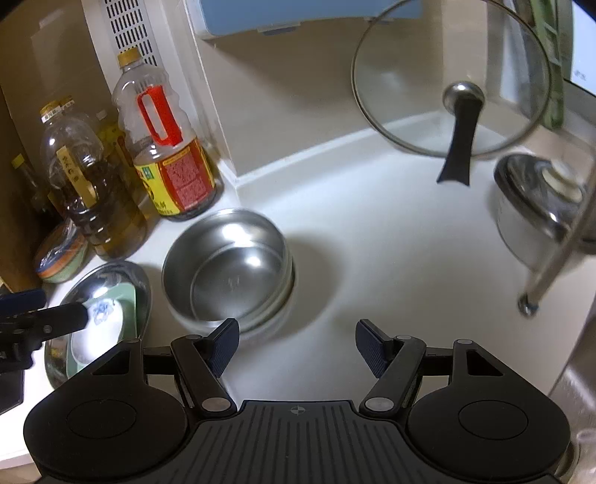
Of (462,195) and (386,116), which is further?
(386,116)

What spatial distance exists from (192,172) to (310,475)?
1.387ft

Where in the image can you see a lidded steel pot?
[544,208]

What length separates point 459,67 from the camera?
383 mm

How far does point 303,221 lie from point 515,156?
327 mm

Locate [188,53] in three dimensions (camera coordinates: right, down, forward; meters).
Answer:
(-0.150, -0.287, 0.290)

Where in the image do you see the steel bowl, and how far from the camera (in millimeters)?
[227, 268], 276 millimeters

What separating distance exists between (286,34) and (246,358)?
391 mm

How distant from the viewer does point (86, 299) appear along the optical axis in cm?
33.4

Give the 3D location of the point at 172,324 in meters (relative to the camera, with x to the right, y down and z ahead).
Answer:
(-0.148, 0.079, 0.305)

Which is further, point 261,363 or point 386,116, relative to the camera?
point 386,116

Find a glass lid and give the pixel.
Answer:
[454,86]

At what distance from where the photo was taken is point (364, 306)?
11.20 inches

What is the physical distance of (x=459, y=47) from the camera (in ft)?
1.155

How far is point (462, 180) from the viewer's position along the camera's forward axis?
38.5 cm

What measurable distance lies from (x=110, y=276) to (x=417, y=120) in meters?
0.608

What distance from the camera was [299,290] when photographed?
0.311 metres

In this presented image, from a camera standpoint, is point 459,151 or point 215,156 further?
point 215,156

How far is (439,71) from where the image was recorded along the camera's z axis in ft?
1.382

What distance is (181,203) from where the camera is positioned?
1.338 ft

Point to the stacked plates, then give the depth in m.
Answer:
(128, 298), 0.337 m

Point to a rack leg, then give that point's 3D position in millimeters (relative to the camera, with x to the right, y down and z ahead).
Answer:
(528, 305), at (260, 53, 228)
